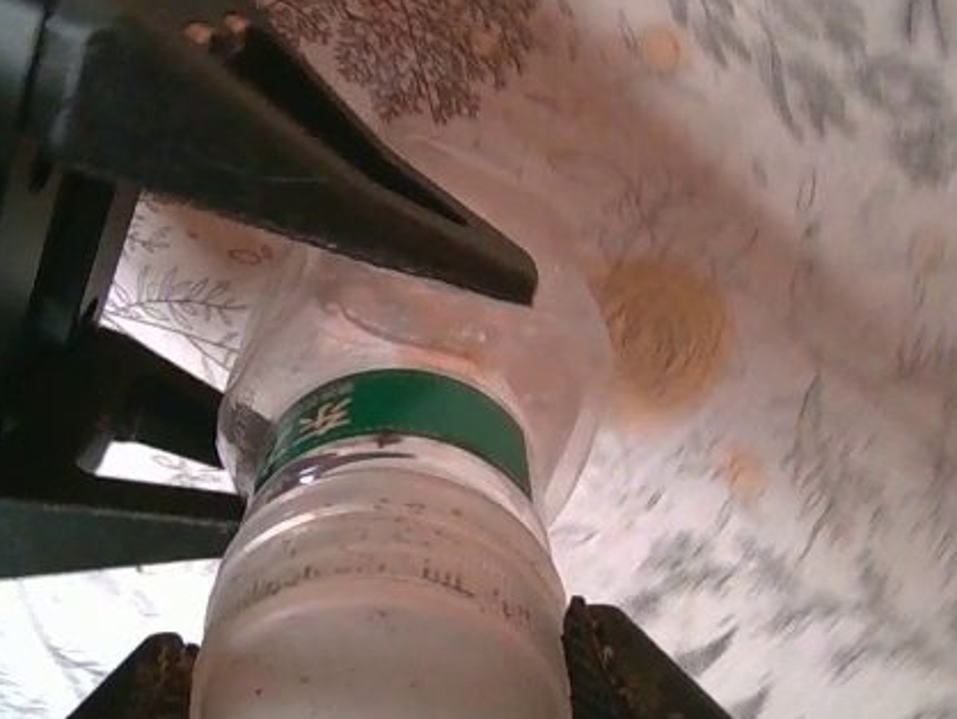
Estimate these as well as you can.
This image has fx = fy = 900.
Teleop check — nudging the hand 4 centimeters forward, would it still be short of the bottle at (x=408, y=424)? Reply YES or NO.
NO.
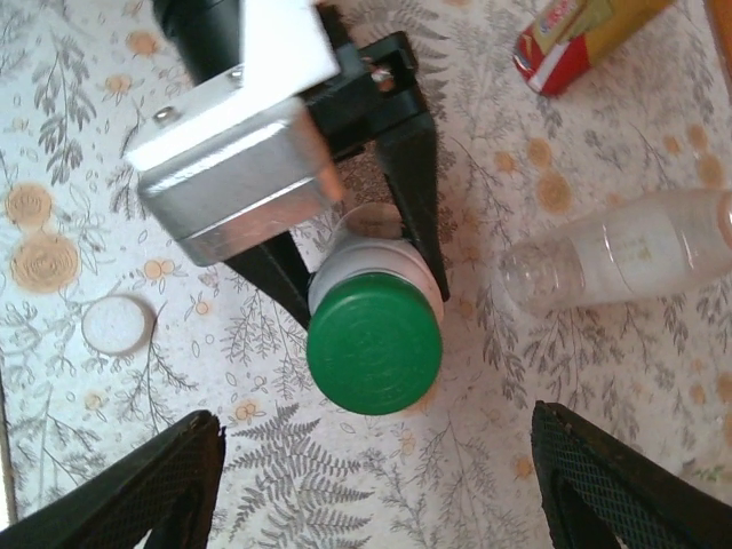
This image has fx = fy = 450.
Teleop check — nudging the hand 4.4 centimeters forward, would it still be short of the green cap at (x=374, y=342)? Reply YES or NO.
NO.
